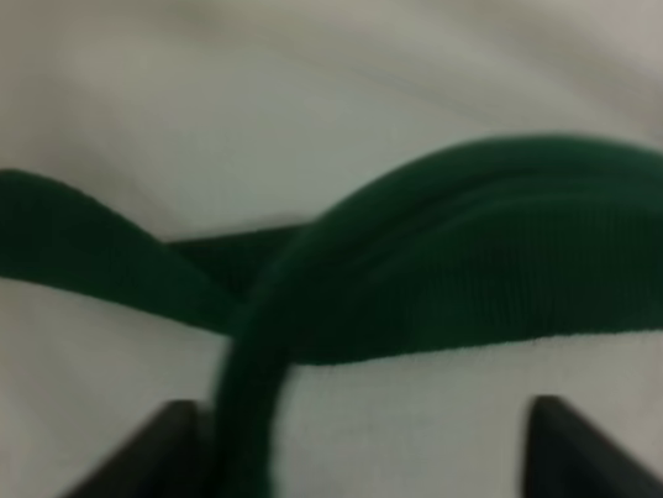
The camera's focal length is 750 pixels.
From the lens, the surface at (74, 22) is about 23.3 cm away.
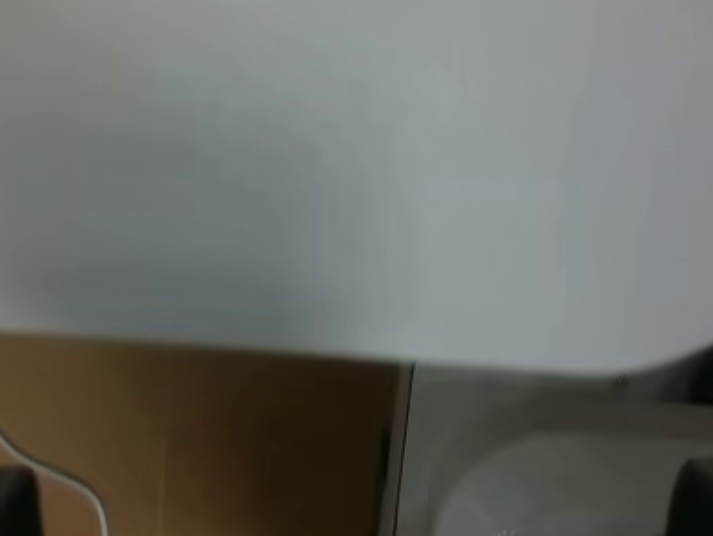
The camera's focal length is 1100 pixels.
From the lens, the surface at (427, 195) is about 29.7 cm away.
